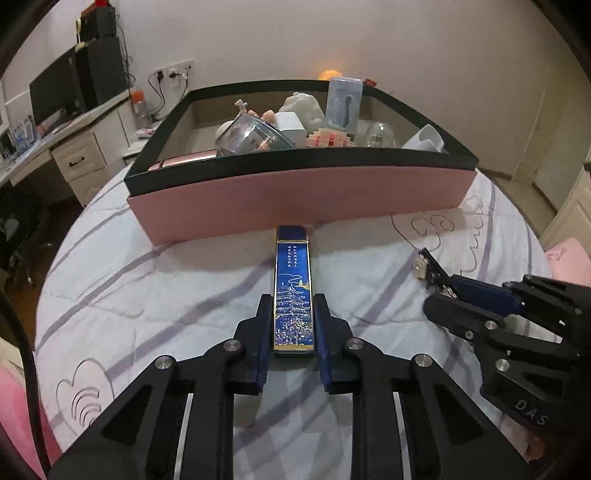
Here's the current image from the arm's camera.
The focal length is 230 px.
Query: For this photo, is the spot at x=389, y=95 or the spot at x=245, y=226 closer to the camera?
Result: The spot at x=245, y=226.
Query: Determine whether the spot at x=384, y=132 is positioned farther from the camera than the spot at x=374, y=185. Reply YES or NO.
Result: YES.
Query: If you measured straight from the spot at x=245, y=226 to the spot at x=420, y=379 with a ruler, what would you get?
Result: 5.0 inches.
Query: closest to cam between the spot at x=385, y=170 and the spot at x=260, y=52?
Result: The spot at x=385, y=170.
Query: Work out how far the spot at x=420, y=379 is from the camera's viewpoint.
Result: 2.1 inches.
Query: I want to know how far the spot at x=374, y=185 is from the spot at x=384, y=132.
Result: 2.5 inches.
Query: Please compute the straight-line distance between the spot at x=260, y=52 and the spot at x=389, y=95.
Result: 41.1 inches.
